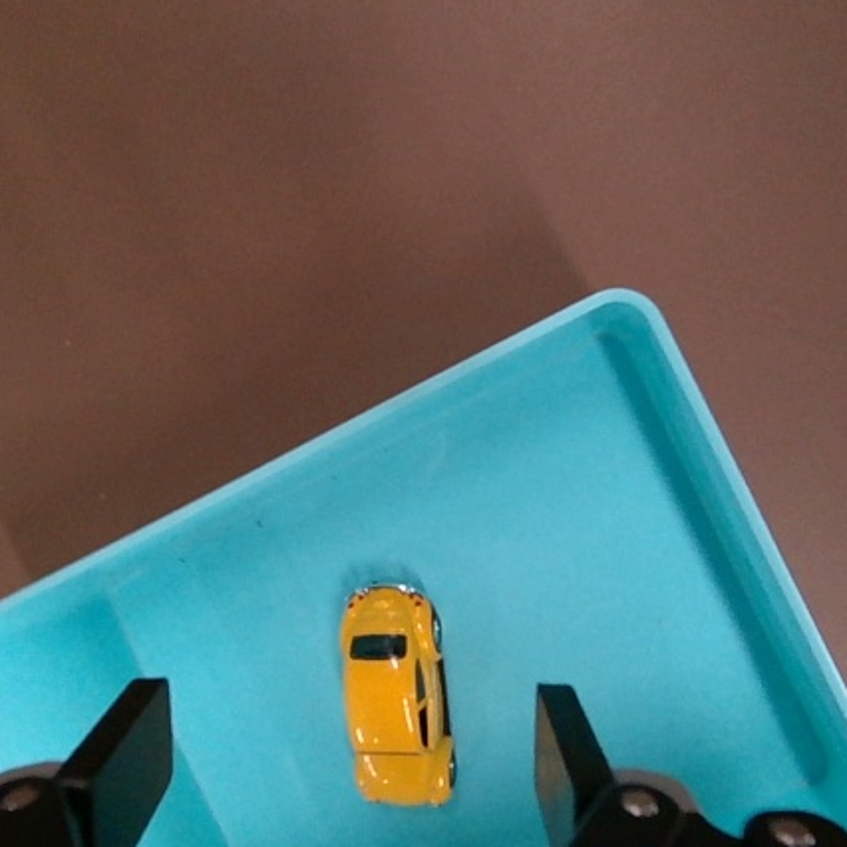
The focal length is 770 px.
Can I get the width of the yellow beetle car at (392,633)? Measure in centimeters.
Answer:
roughly 4.7 centimeters
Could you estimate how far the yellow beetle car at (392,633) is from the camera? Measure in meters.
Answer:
It's 0.344 meters away.
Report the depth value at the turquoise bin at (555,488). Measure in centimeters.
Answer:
The camera is 34.9 centimeters from the turquoise bin at (555,488).
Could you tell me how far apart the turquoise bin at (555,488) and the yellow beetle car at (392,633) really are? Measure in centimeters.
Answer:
9.8 centimeters
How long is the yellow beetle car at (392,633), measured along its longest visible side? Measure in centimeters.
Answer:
Approximately 10.0 centimeters.
